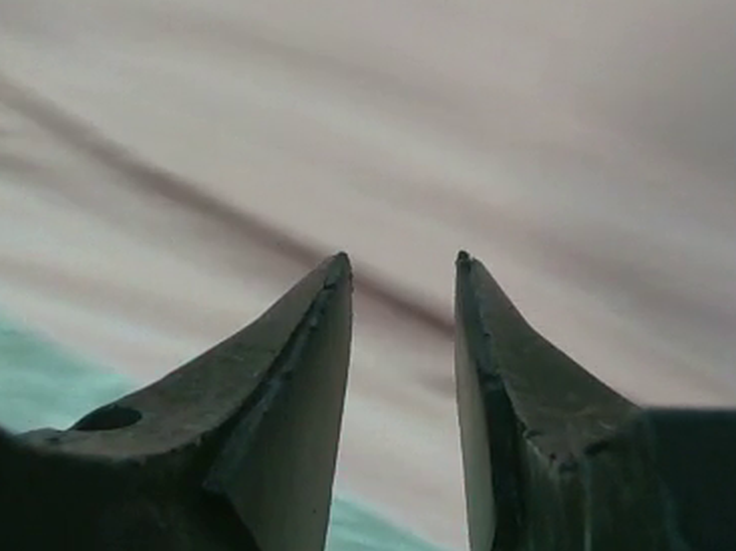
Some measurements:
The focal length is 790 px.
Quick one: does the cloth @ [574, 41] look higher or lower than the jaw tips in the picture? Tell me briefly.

In the picture, the cloth @ [574, 41] appears higher than the jaw tips.

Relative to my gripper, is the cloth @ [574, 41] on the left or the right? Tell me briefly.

right

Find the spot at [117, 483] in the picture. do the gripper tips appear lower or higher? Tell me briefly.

In the picture, the gripper tips appear higher than the spot at [117, 483].

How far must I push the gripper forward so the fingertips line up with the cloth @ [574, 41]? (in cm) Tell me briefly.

Approx. 5.9 cm.

